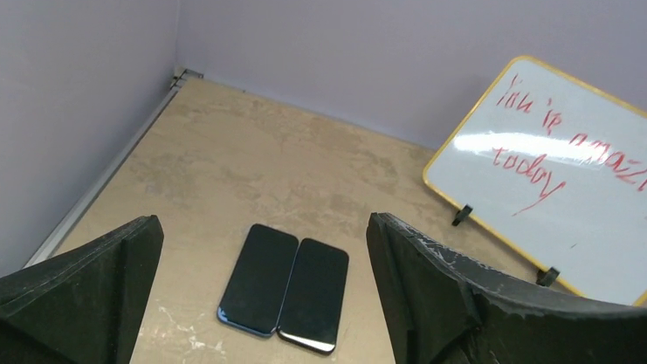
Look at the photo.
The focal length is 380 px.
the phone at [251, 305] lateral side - left
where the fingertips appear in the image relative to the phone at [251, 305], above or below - above
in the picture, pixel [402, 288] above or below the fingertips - below
